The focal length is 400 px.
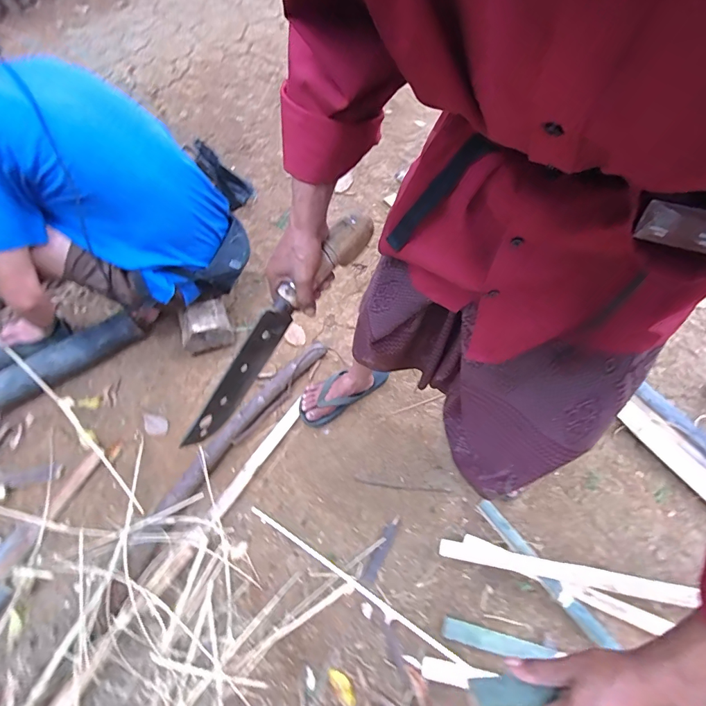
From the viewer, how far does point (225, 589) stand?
0.854 metres

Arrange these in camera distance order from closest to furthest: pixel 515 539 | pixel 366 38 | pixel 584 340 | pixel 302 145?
pixel 366 38 → pixel 302 145 → pixel 584 340 → pixel 515 539

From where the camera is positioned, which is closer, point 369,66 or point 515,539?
point 369,66

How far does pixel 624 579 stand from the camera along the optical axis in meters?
0.845

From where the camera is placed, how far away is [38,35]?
1.984m

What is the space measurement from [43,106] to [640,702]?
3.945 ft

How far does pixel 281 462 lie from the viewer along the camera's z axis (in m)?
1.015

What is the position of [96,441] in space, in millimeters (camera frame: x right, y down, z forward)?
(-660, 228, 1041)

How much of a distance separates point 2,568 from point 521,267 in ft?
3.873

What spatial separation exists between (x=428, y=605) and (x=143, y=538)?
625mm

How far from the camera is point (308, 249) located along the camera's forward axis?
0.461 metres

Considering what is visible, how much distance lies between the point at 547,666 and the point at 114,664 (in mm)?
833

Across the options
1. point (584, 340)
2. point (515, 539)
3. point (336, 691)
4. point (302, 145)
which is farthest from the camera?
point (515, 539)

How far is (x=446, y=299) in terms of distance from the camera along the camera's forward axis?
22.36 inches

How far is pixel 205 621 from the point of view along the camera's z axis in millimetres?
818

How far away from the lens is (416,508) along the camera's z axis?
0.959 meters

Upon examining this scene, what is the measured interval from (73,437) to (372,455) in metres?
0.780

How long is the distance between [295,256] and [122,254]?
621mm

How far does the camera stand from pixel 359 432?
1066 mm

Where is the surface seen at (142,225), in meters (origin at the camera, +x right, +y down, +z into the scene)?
(-0.471, -0.284, 0.904)

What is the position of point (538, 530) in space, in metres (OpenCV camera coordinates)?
(0.426, 0.408, 0.928)

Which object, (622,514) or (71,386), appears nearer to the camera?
(622,514)

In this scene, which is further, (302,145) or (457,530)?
(457,530)
